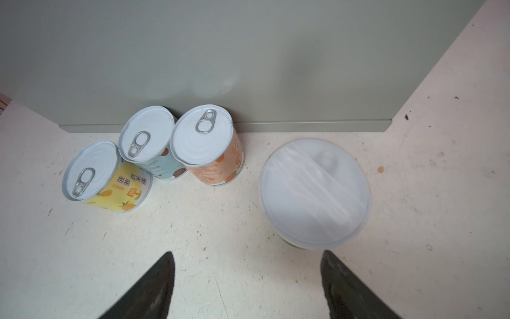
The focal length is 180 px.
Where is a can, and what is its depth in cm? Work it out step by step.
Location: (206, 146)
Opposite edges: (192, 109), (220, 184)
Span in pixels = sqrt((220 - 192)**2 + (184 - 109)**2) = 80 px
Real span ~ 9.4 cm
Distance from the camera = focal length * real span / span in pixels = 180 * 9.4 / 80 = 21.1 cm
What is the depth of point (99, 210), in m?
0.262
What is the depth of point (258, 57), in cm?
15.8
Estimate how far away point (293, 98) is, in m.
0.194
